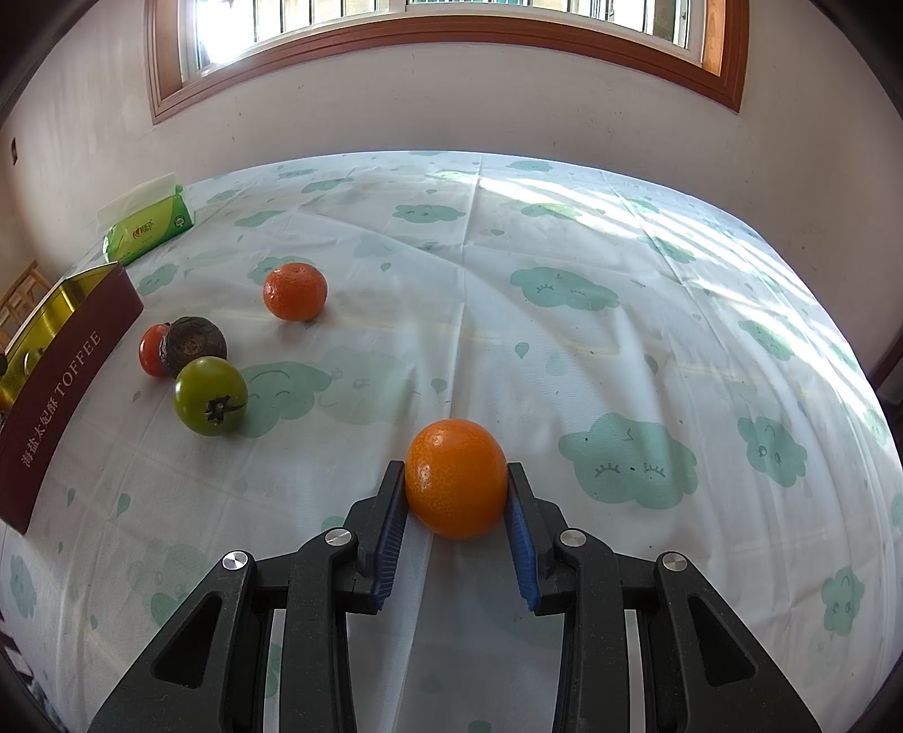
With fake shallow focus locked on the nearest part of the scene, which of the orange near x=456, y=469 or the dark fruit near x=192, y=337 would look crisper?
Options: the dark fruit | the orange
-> the orange
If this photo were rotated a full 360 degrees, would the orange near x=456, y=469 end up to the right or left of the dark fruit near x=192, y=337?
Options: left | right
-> right
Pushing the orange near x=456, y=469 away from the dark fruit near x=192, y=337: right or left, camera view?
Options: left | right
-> right
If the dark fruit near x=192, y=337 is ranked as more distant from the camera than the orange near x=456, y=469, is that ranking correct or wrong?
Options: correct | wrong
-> correct
